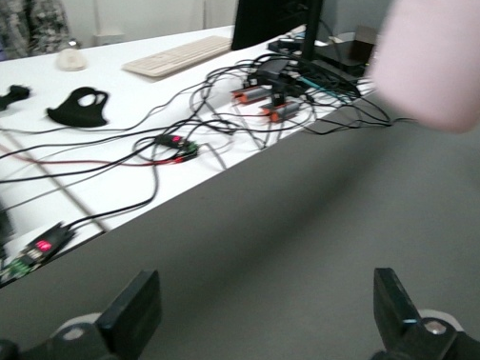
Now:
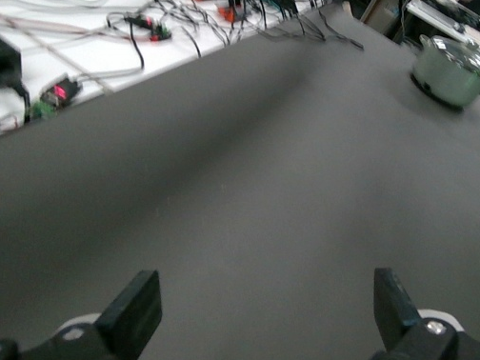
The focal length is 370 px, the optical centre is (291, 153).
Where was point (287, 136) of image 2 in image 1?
[308, 274]
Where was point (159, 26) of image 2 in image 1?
[187, 144]
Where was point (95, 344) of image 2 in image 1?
on the gripper
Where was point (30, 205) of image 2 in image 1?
out of view
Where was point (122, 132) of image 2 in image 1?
[96, 292]
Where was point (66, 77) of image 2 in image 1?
[58, 227]
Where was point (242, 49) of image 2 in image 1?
[277, 153]
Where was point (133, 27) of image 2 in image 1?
[158, 150]
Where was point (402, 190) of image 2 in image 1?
hidden
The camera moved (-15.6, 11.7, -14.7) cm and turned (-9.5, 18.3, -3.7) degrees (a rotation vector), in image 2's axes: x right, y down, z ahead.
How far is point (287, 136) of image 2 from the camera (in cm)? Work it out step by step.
Match in image 1: (308, 274)
Lens distortion: small
Without the rotation = (308, 274) rotated by (9.5, -18.3, 3.7) degrees = (183, 209)
Parallax in x = 183 - 287 = -104 px
Pixels from centre = 183 - 291 = -108 px
Depth = (focal length × move right - pixels from centre × move ahead) / parallax = (370 × (-15.6) - (-108) × (-14.7)) / (-104) = (-5772 - 1587.6) / (-104) = -7359.6 / (-104) = 70.8 cm
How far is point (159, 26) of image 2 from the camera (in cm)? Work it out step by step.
Match in image 1: (187, 144)
Lens distortion: small
Without the rotation = (187, 144) rotated by (9.5, -18.3, 3.7) degrees = (40, 62)
Parallax in x = 40 - 159 = -119 px
Pixels from centre = 40 - 291 = -251 px
Depth = (focal length × move right - pixels from centre × move ahead) / parallax = (370 × (-15.6) - (-251) × (-14.7)) / (-119) = (-5772 - 3689.7) / (-119) = -9461.7 / (-119) = 79.5 cm
